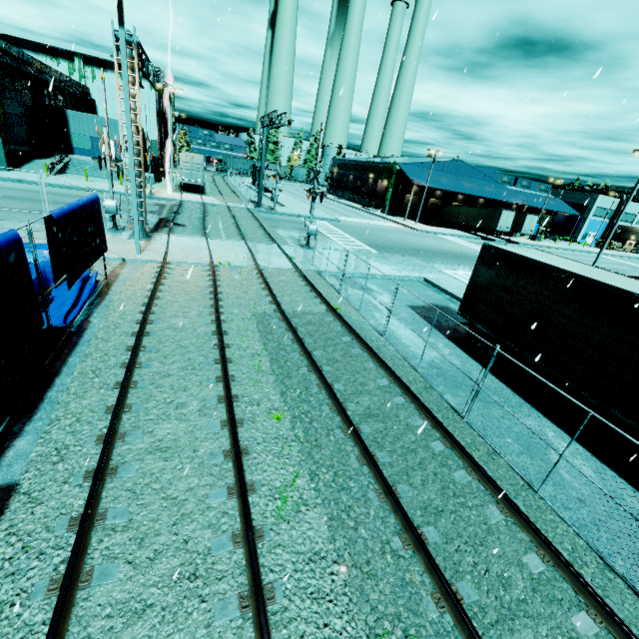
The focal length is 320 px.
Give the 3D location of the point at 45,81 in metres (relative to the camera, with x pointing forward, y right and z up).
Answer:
(35.03, -30.05, 26.11)

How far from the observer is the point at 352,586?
14.4 ft

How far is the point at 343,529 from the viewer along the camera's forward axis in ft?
16.5

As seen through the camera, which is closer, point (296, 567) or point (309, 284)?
point (296, 567)

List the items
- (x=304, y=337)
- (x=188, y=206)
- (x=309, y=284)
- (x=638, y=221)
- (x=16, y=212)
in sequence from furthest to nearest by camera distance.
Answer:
(x=638, y=221) → (x=188, y=206) → (x=16, y=212) → (x=309, y=284) → (x=304, y=337)

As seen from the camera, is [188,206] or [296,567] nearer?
[296,567]

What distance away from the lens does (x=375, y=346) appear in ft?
34.5

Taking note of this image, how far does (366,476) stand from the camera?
587cm

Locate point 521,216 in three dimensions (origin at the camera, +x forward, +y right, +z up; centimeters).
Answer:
(4572, 2893, 1479)

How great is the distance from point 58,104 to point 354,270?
49467 millimetres

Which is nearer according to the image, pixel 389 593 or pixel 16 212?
pixel 389 593

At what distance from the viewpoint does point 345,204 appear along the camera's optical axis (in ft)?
200

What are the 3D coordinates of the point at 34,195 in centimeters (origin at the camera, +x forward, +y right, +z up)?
(2398, -2140, 933)

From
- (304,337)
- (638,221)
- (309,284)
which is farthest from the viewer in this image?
(638,221)

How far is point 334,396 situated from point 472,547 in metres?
3.66

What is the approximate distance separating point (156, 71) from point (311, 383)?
18.7 meters

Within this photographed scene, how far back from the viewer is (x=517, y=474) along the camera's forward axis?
6684 mm

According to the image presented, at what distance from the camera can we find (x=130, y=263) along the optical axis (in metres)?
14.2

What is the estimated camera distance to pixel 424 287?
64.6 feet

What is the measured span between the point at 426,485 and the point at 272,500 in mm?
2872

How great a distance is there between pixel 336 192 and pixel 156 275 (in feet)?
222

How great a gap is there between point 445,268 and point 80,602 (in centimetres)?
2555

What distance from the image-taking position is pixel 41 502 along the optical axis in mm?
4609
